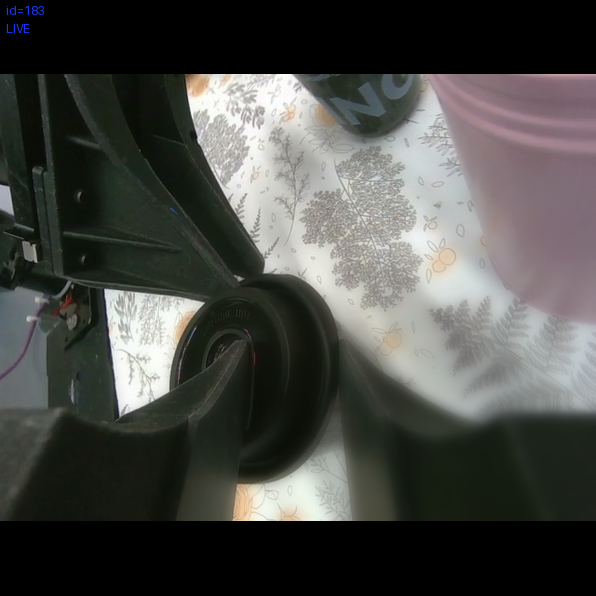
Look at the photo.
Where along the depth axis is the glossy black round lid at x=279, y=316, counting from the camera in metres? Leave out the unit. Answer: 0.140
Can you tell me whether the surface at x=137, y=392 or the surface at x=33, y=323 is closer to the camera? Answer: surface at x=137, y=392
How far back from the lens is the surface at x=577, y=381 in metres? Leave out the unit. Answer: 0.170
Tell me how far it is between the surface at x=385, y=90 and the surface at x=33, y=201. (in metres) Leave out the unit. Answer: 0.207
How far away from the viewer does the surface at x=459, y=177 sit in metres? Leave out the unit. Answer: 0.232
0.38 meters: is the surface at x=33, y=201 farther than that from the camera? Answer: No.
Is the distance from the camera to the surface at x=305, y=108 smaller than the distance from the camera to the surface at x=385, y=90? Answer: No.
